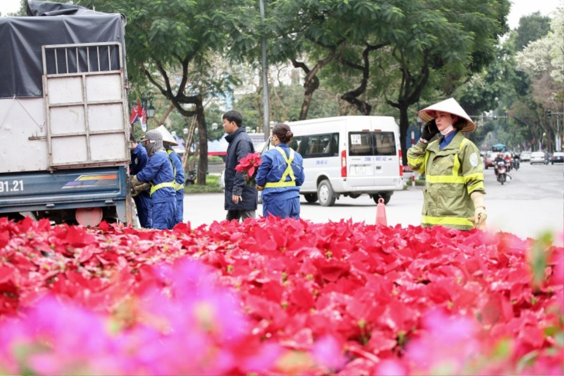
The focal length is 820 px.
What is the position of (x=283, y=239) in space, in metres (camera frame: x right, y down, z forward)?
(0.01, 0.25, 3.89)

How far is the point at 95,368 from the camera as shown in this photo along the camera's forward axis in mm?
1723

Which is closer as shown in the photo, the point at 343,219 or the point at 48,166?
the point at 343,219

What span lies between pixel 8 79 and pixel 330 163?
1266 cm

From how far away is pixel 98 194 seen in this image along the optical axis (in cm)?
1000

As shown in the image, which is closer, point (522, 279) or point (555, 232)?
point (555, 232)

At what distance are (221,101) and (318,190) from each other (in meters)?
32.5

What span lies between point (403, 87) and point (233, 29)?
11053mm

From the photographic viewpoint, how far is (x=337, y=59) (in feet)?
105

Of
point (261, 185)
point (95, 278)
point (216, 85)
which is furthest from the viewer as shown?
point (216, 85)

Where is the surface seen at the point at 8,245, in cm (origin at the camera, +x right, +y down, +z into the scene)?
(-116, 24, 346)

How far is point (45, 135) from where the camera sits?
32.1 ft

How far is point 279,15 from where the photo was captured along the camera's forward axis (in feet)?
94.0

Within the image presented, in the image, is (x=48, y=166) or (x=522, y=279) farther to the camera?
(x=48, y=166)

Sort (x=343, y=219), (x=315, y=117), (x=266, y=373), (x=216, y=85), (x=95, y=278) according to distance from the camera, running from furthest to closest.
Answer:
(x=315, y=117), (x=216, y=85), (x=343, y=219), (x=95, y=278), (x=266, y=373)

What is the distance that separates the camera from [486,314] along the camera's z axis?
249 cm

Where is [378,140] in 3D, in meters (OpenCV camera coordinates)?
(2.58, -1.27, 21.88)

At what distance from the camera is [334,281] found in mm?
3129

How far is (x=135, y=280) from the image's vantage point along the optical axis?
9.75ft

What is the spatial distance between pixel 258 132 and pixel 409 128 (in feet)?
45.7

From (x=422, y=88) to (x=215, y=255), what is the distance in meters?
31.1

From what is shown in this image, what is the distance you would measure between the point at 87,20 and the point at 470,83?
41757mm

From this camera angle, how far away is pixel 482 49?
32344 millimetres
